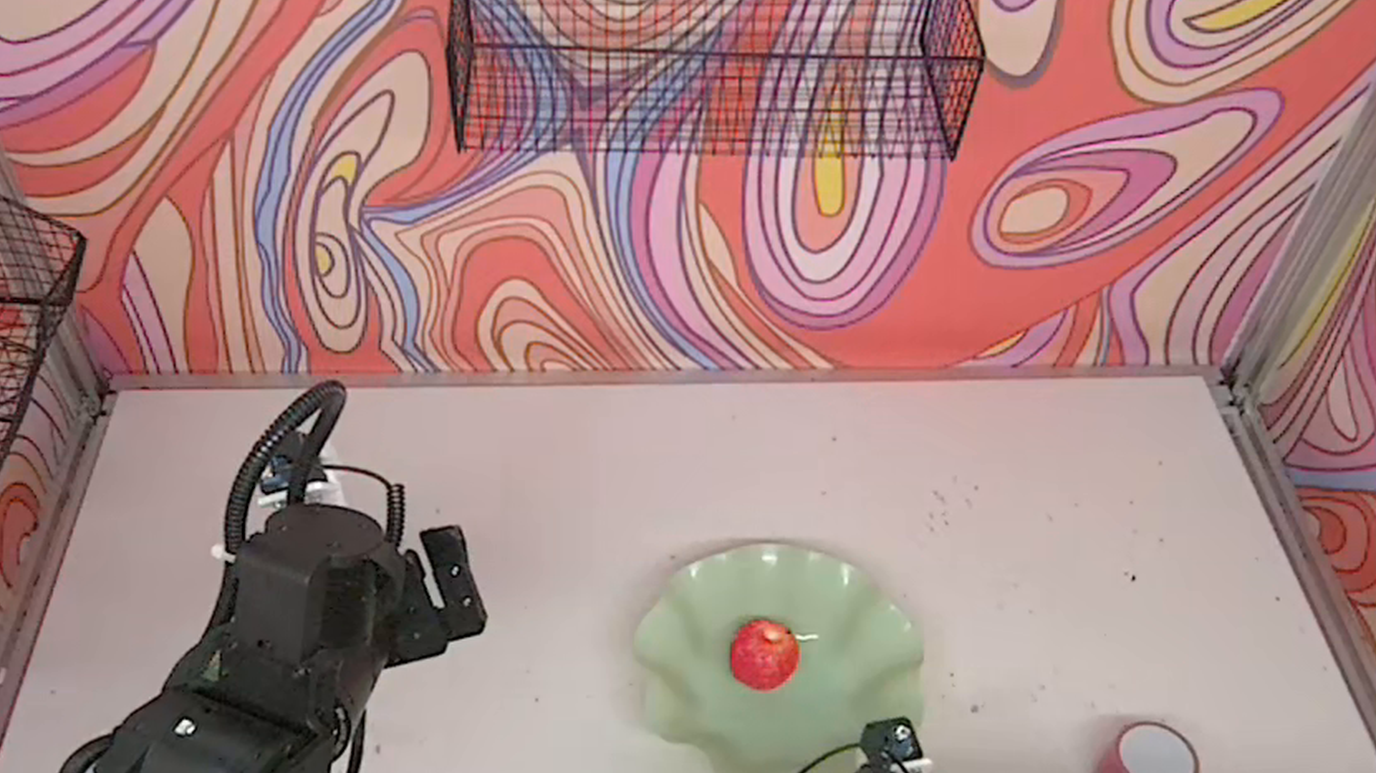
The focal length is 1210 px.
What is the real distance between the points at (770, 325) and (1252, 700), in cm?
55.8
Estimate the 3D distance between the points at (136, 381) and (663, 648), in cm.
65.2
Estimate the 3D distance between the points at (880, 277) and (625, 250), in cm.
25.4
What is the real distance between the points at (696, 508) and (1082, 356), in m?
0.471
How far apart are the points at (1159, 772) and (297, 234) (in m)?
0.873
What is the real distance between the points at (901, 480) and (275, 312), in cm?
63.8
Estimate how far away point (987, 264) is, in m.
1.193
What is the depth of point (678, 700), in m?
0.968
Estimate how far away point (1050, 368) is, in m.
1.289
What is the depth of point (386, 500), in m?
0.660
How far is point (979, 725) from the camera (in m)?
0.992
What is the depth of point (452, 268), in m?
1.182
